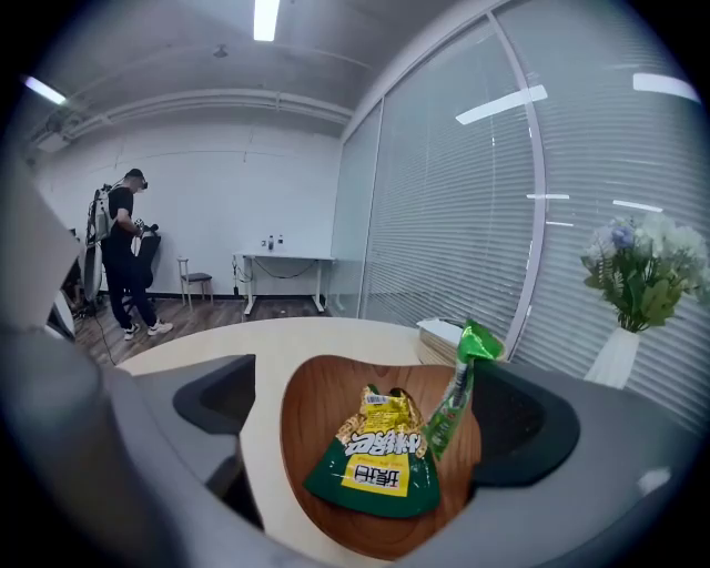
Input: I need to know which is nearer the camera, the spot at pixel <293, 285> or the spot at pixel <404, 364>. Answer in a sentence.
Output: In the depth comparison of the spot at pixel <293, 285> and the spot at pixel <404, 364>, the closer one is the spot at pixel <404, 364>.
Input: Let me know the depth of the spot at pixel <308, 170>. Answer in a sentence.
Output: The estimated depth of the spot at pixel <308, 170> from the camera is 200cm.
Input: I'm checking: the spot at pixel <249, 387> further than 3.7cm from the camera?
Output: yep
